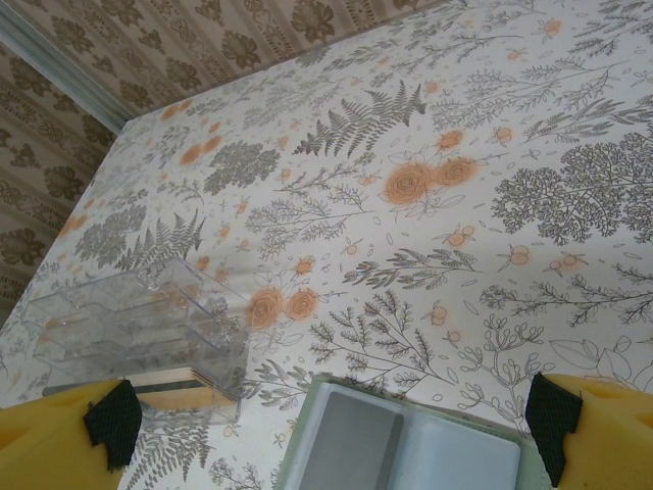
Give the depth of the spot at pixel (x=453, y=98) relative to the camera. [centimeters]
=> 38.4 centimetres, roughly.
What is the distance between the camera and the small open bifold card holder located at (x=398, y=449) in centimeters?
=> That's 24.0 centimetres.
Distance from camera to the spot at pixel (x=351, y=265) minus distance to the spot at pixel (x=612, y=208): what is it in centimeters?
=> 8.0 centimetres more distance.
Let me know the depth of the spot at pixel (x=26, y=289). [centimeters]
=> Depth: 62.9 centimetres.
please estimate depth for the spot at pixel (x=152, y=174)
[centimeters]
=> Roughly 61.8 centimetres.
